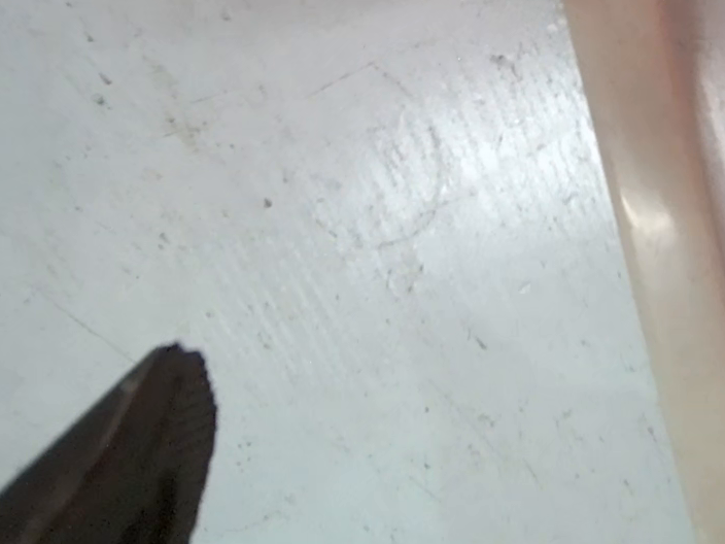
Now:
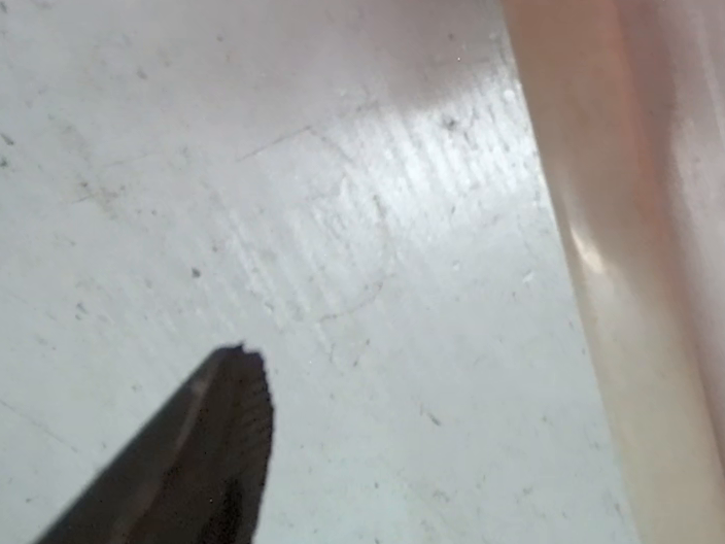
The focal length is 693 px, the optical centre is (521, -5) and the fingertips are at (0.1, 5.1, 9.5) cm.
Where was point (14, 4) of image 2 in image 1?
out of view
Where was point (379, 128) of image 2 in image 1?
[435, 63]
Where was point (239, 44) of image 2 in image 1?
out of view
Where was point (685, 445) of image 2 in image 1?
[716, 368]
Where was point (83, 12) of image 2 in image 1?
out of view
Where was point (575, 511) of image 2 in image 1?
[611, 435]
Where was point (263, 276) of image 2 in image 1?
[327, 205]
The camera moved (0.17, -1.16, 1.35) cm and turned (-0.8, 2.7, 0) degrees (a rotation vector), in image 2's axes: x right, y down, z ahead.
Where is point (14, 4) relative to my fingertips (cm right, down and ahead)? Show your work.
Match in image 1: out of view, so can't triangulate
Depth by eye ≈ 12.8 cm
Right of the camera = (x - centre x) × depth / focal length = (14 - 521) × 12.8 / 693 = -9.4 cm
Down from the camera = (y - centre y) × depth / focal length = (4 - (-5)) × 12.8 / 693 = 0.2 cm
From the fingertips = (right, down, depth) - fingertips = (-9.4, 0.2, 12.8) - (0.1, 5.1, 9.5) = (-9.5, -4.9, 3.3) cm
Between the fingers? no
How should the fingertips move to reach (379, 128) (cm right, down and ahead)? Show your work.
Match in image 1: (435, 63)
Lens distortion: small
With the camera's turn undone = (435, 63) rotated by (0.8, -2.7, 0) degrees = (402, 54)
Parallax in y = 54 - 128 = -74 px
Pixels from centre = 54 - (-5) = 59 px
Depth = (focal length × move down - pixels from centre × move ahead) / parallax = (693 × (-1.16) - 59 × 1.35) / (-74) = (-803.88 - 79.65) / (-74) = -883.53 / (-74) = 11.9 cm
Right of the camera ≈ -2.4 cm
Down from the camera ≈ 2.1 cm
From the fingertips = (right, down, depth) - fingertips = (-2.4, 2.1, 11.9) - (0.1, 5.1, 9.5) = (-2.5, -3.0, 2.4) cm
Between the fingers? no
